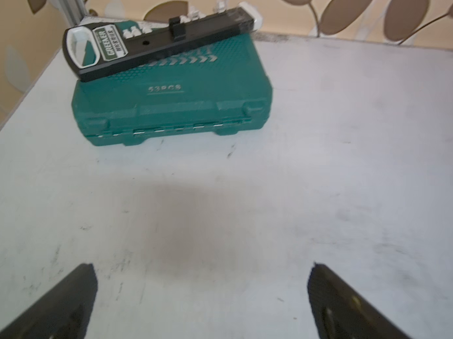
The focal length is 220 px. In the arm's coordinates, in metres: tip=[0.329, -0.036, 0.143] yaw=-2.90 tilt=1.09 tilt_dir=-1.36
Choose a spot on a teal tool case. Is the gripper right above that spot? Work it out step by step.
Teal tool case: at (172, 105)
Spot straight below the gripper: (195, 298)
Gap right in the image ≈ -0.031 m
Gap up in the image ≈ 0.183 m
Image right, in the arm's axes = (cos(yaw), sin(yaw)) = (cos(-2.90), sin(-2.90)) = (-0.971, -0.239)
Image up, in the arm's axes = (-sin(yaw), cos(yaw)) = (0.239, -0.971)
Move = gap right · image right + gap up · image up = -0.031 · (-0.971, -0.239) + 0.183 · (0.239, -0.971) = (0.074, -0.170) m
New position = tip + move = (0.329, -0.036) + (0.074, -0.170) = (0.403, -0.206) m
Length of the move = √(0.074² + (-0.170)²) = 0.185 m
Lined up (within 0.02 m)? 0.185 ≥ 0.02, so no
